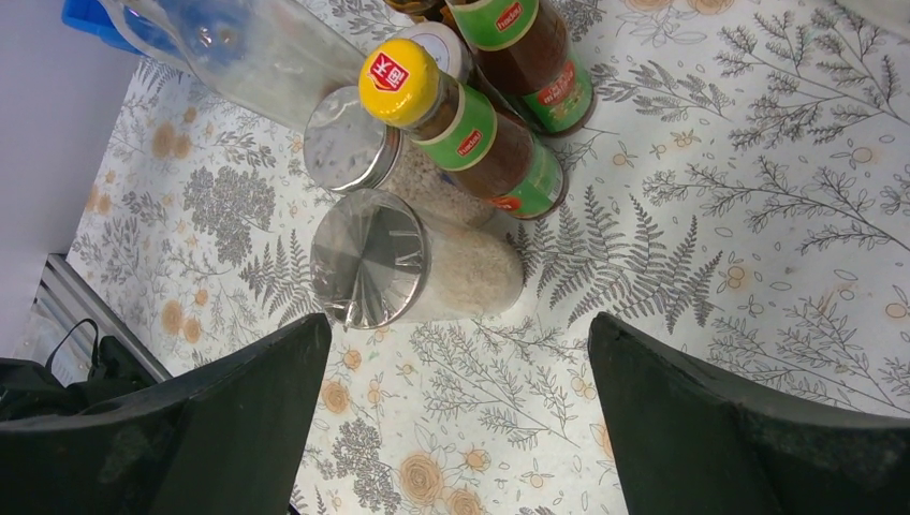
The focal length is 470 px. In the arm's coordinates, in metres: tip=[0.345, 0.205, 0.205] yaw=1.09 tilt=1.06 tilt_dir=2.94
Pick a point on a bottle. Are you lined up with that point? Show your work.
Bottle: at (500, 165)
Going straight down, the gripper lands at: (586, 318)
Error right in the image ~ -0.019 m
Error up in the image ~ 0.080 m
Image right, in the arm's axes = (cos(yaw), sin(yaw)) = (cos(1.09), sin(1.09)) = (0.462, 0.887)
Image up, in the arm's axes = (-sin(yaw), cos(yaw)) = (-0.887, 0.462)
Move = error right * image right + error up * image up = -0.019 * (0.462, 0.887) + 0.080 * (-0.887, 0.462) = (-0.080, 0.020) m
Target = tip + move = (0.345, 0.205) + (-0.080, 0.020) = (0.265, 0.225) m
Distance to move = sqrt((-0.080)**2 + 0.020**2) = 0.082 m
Lined up (within 0.02 m)? 0.082 >= 0.02, so no
